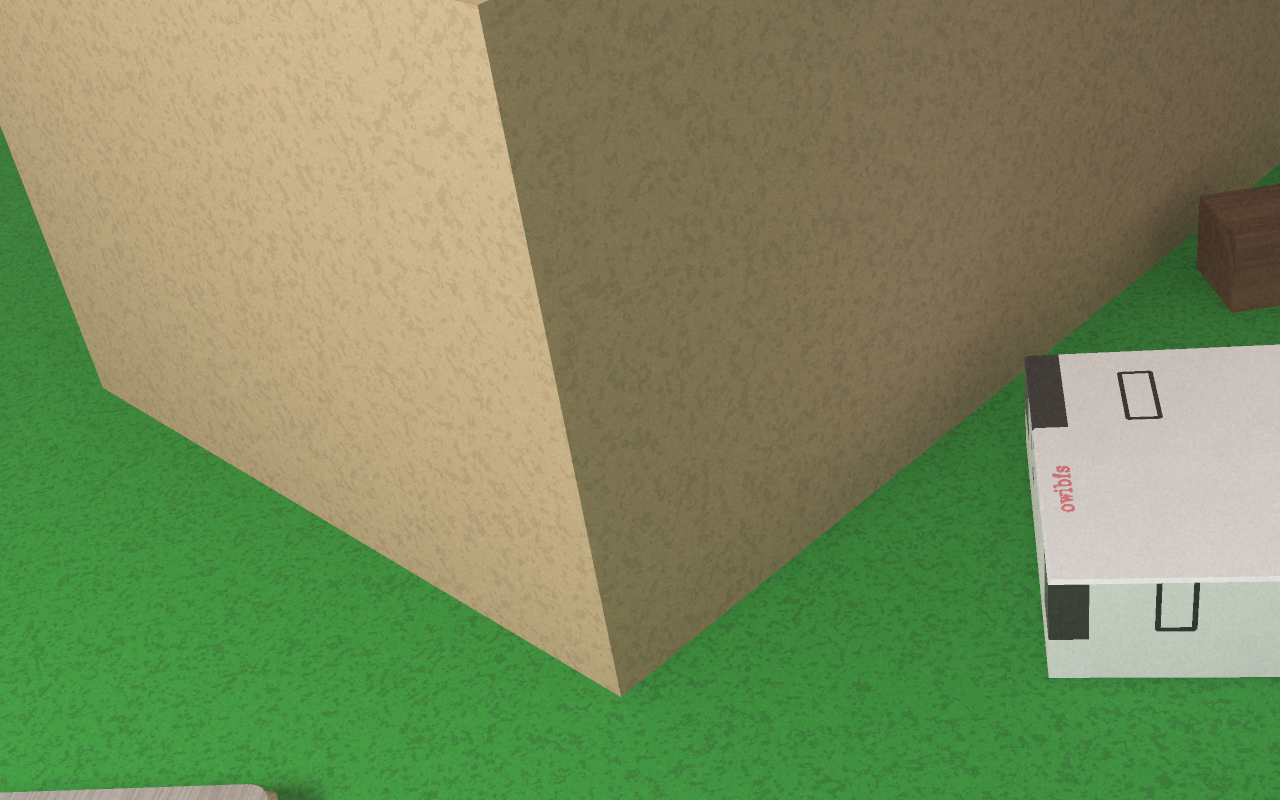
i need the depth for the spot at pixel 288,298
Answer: Approx. 39.5cm.
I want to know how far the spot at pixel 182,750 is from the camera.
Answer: Approx. 37.6cm.
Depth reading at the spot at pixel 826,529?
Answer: Approx. 41.1cm.
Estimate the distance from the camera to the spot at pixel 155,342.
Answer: Approx. 48.0cm.
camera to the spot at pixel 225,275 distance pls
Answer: Approx. 41.7cm.
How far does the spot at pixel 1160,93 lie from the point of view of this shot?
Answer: Approx. 47.2cm.
